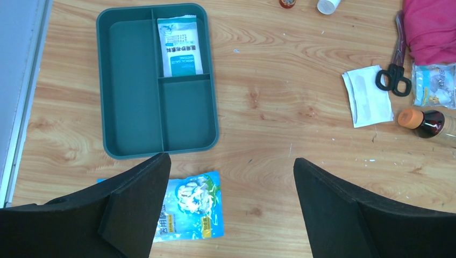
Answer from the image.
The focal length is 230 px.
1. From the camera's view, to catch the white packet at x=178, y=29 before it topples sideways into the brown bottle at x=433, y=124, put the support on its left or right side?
right
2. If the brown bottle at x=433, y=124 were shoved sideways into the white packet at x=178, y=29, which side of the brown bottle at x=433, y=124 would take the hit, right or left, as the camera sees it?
left
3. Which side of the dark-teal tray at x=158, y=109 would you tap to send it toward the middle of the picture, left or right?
left
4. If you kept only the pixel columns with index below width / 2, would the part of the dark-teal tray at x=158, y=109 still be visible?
yes
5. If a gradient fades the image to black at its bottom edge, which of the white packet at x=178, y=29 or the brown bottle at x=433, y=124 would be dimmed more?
the brown bottle
